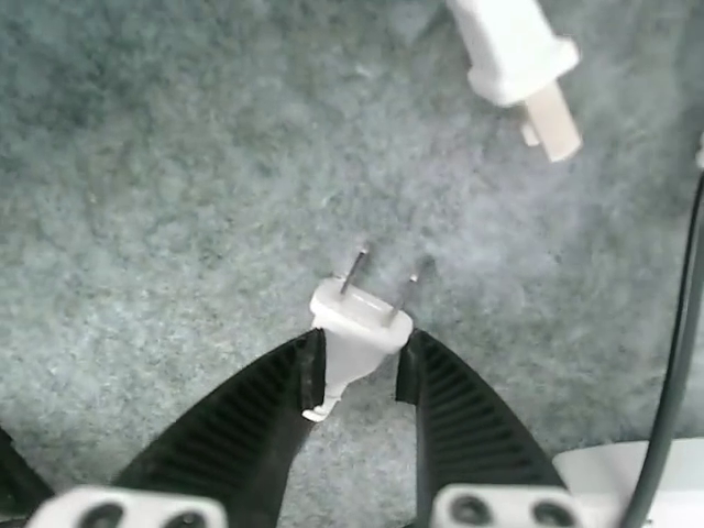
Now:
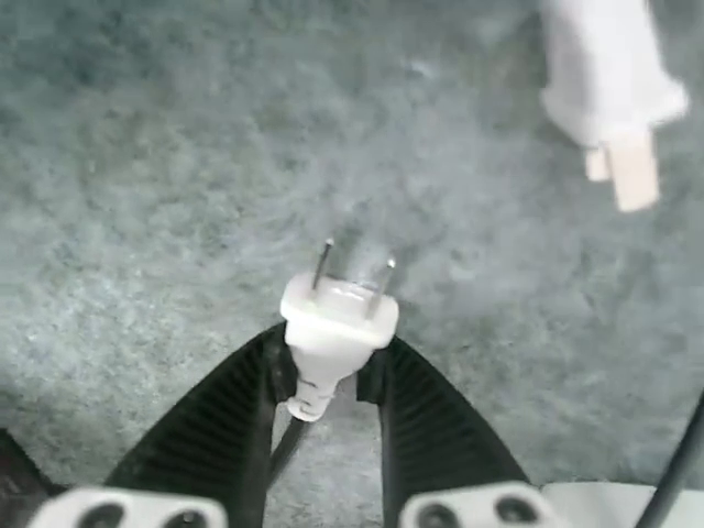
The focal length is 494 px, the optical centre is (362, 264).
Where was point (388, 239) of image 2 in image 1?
[364, 226]
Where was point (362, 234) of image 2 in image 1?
[340, 226]
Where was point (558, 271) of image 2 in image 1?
[520, 235]
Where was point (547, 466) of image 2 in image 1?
[555, 436]
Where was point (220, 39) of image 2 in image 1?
[190, 70]
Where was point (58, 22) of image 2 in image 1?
[53, 76]
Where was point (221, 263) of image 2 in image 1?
[219, 273]
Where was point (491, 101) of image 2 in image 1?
[429, 89]
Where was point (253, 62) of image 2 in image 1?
[220, 85]
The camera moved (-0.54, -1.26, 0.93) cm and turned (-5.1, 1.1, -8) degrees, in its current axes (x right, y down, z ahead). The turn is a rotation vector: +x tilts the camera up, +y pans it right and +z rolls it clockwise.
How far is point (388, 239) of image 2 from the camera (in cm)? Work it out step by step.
Match in image 1: (364, 226)
Lens distortion: small
Corrected for the turn = (364, 226) rotated by (5.1, -1.1, 8) degrees = (363, 181)
Parallax in y = 181 - 239 = -58 px
Pixels from centre = 181 - 264 = -83 px
Depth = (focal length * move down - pixels from centre * move ahead) / parallax = (494 * (-1.26) - (-83) * 0.93) / (-58) = (-622.44 - (-77.19)) / (-58) = -545.25 / (-58) = 9.4 cm
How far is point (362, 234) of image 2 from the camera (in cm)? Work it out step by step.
Match in image 1: (340, 226)
Lens distortion: small
Corrected for the turn = (340, 226) rotated by (5.1, -1.1, 8) degrees = (339, 178)
Parallax in y = 178 - 234 = -56 px
Pixels from centre = 178 - 264 = -86 px
Depth = (focal length * move down - pixels from centre * move ahead) / parallax = (494 * (-1.26) - (-86) * 0.93) / (-56) = (-622.44 - (-79.98)) / (-56) = -542.46 / (-56) = 9.7 cm
